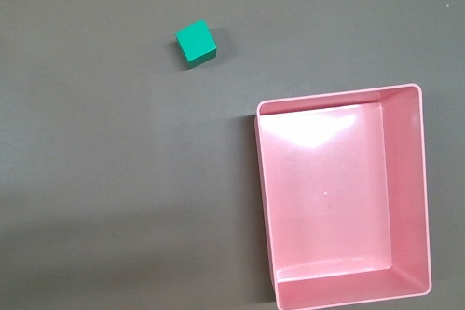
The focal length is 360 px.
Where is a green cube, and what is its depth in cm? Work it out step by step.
Pixel: (196, 42)
Endpoints: (182, 50), (211, 36)
Span in the image = sqrt((211 - 182)^2 + (50 - 36)^2) = 32 px
Actual span: about 5.0 cm
Distance = focal length * actual span / span in the image = 360 * 5.0 / 32 = 56.2 cm
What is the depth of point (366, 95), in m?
0.558
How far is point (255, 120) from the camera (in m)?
0.575
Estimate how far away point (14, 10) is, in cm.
58.8
